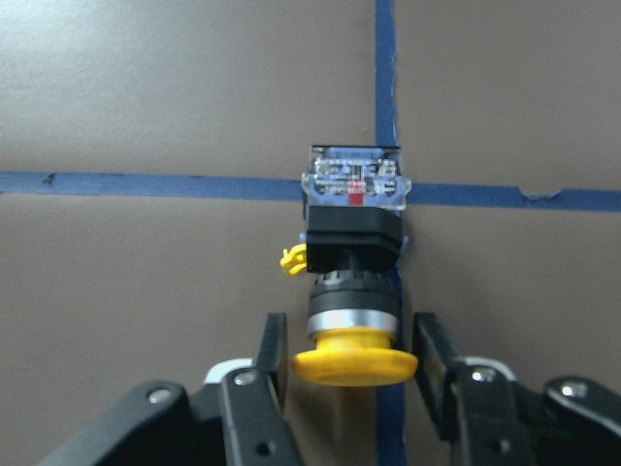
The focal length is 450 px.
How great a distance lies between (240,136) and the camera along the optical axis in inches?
7.63

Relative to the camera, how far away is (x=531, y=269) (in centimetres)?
17.1

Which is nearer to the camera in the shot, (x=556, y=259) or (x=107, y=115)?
(x=556, y=259)

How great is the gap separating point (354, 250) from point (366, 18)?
133mm

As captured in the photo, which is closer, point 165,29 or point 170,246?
point 170,246

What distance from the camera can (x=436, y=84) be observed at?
0.205 m

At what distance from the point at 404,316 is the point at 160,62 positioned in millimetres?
157

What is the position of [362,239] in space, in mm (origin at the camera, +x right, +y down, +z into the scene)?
(14, 2, 144)

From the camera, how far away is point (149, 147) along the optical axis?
0.192 meters

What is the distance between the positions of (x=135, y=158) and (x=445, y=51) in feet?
0.486

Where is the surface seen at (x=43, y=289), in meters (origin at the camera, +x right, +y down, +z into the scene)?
(-0.102, 0.022, 0.168)

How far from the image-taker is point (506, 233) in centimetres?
17.7

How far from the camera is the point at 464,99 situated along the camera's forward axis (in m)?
0.202

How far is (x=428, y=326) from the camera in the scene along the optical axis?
0.474 feet

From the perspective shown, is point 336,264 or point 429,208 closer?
point 336,264

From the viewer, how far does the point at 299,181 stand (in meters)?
0.186

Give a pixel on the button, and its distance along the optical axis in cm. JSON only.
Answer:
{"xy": [354, 243], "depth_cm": 14.3}

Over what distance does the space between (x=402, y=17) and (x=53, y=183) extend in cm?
17.4
